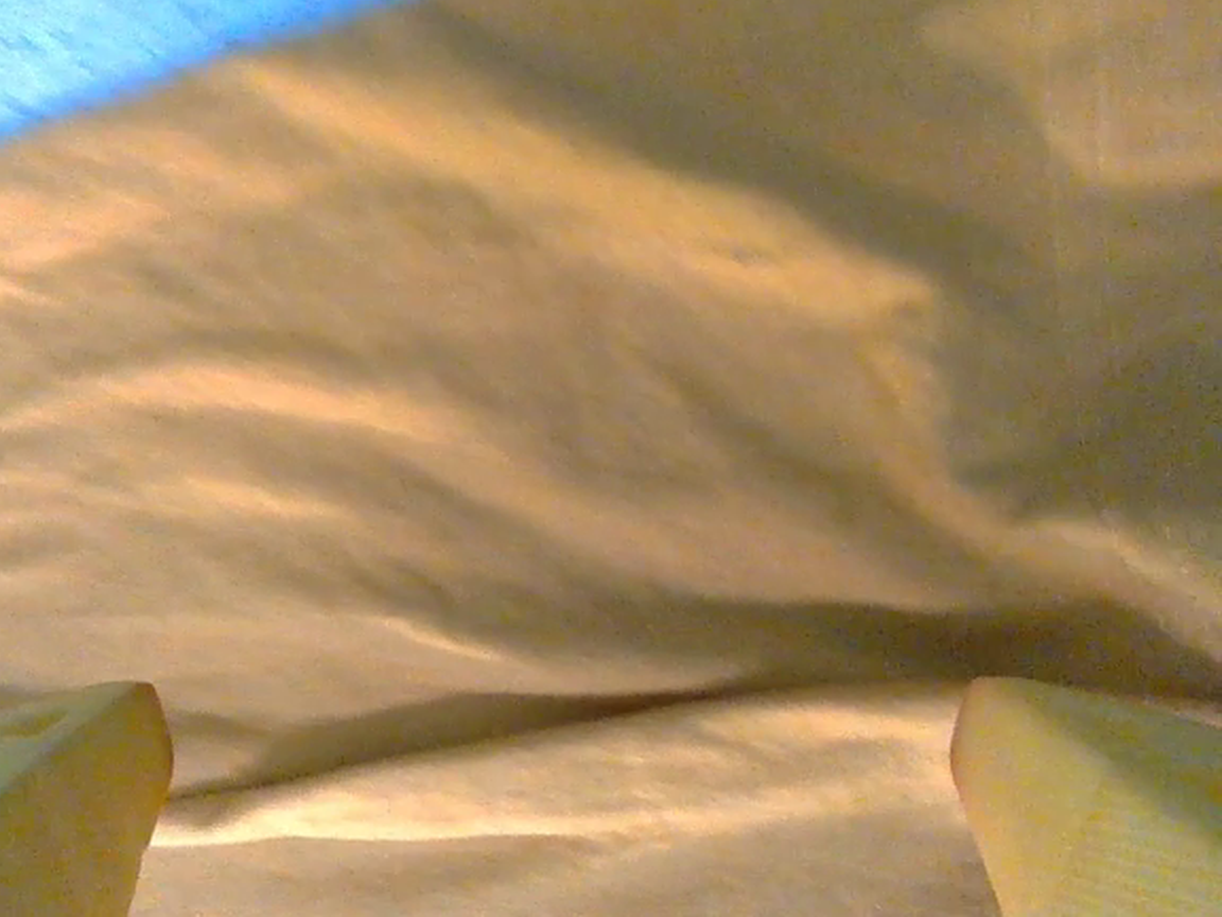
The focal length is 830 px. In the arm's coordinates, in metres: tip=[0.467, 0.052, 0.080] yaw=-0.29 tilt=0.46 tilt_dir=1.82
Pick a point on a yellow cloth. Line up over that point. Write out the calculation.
Yellow cloth: pixel (565, 535)
Where the gripper would land: (641, 582)
Offset right in the image ~ -0.015 m
Offset up in the image ~ 0.007 m
Image right, in the arm's axes = (cos(yaw), sin(yaw)) = (cos(-0.29), sin(-0.29)) = (0.958, -0.286)
Image up, in the arm's axes = (-sin(yaw), cos(yaw)) = (0.286, 0.958)
Move = offset right * image right + offset up * image up = -0.015 * (0.958, -0.286) + 0.007 * (0.286, 0.958) = (-0.012, 0.011) m
Goal = tip + move = (0.467, 0.052) + (-0.012, 0.011) = (0.455, 0.063) m
Distance to move = sqrt((-0.012)**2 + 0.011**2) = 0.016 m
Lined up already (within 0.02 m)? 0.016 < 0.02, so yes
